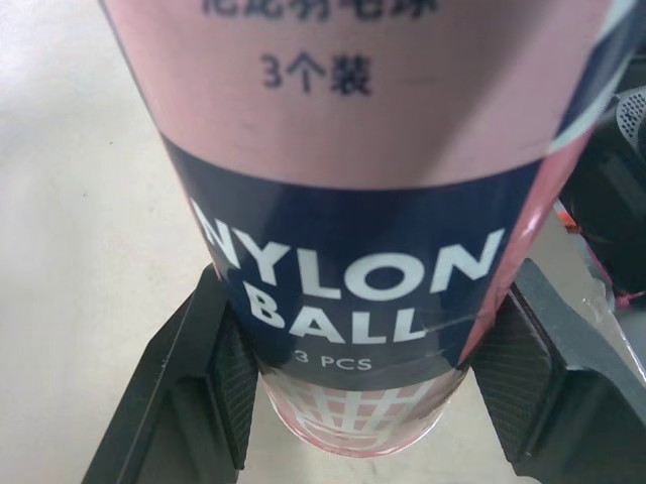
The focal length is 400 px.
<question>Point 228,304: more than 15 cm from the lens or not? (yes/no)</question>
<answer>No</answer>
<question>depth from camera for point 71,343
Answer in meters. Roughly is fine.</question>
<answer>~0.13 m</answer>
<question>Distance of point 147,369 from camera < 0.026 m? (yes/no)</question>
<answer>No</answer>
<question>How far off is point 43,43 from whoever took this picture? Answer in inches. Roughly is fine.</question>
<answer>~7 in</answer>
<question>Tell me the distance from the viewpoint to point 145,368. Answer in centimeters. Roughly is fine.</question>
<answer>~6 cm</answer>
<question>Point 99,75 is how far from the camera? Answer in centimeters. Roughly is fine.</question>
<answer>~18 cm</answer>
